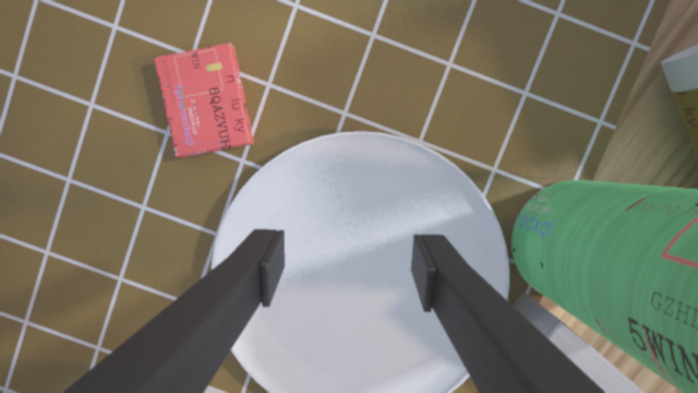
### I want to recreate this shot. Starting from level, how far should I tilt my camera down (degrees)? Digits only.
85

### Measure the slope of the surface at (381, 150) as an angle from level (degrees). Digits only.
21

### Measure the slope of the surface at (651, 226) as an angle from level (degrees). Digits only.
90

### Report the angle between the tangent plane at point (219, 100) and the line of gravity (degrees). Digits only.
90

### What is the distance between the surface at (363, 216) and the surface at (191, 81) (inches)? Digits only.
4.5

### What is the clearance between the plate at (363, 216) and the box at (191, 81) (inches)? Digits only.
0.6

